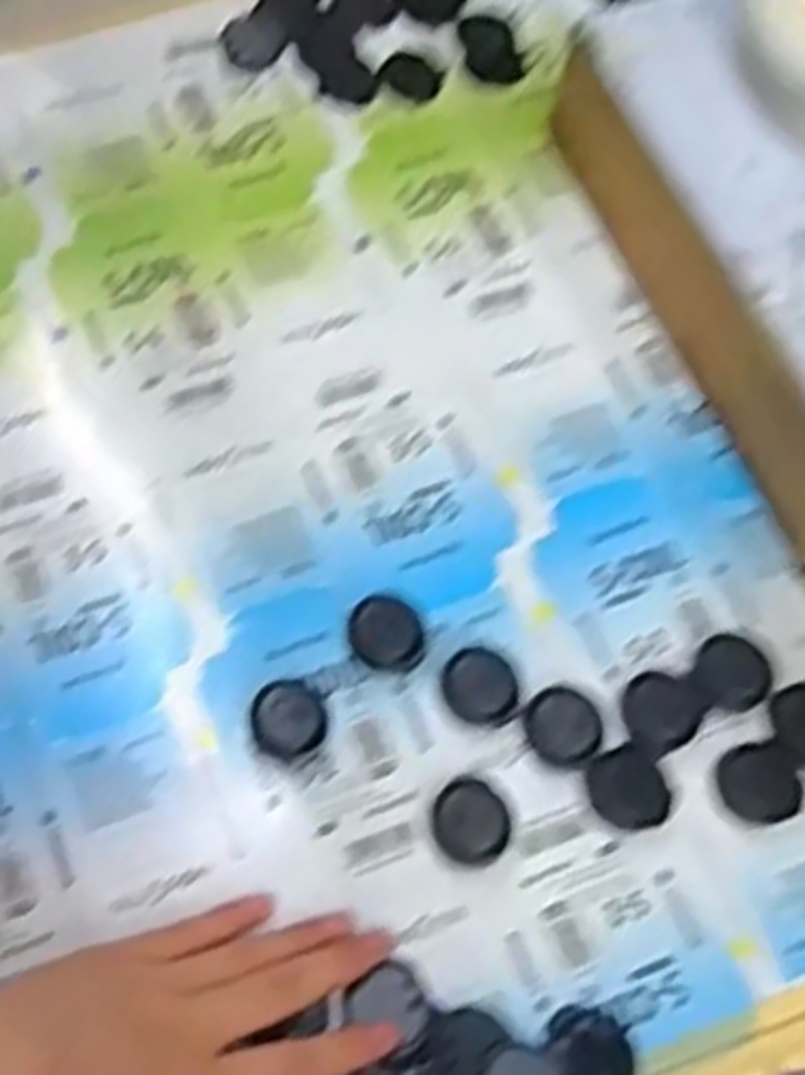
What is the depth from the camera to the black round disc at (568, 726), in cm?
45.7
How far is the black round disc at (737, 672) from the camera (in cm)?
46.7
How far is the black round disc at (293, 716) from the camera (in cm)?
45.6
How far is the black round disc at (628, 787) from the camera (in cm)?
44.8
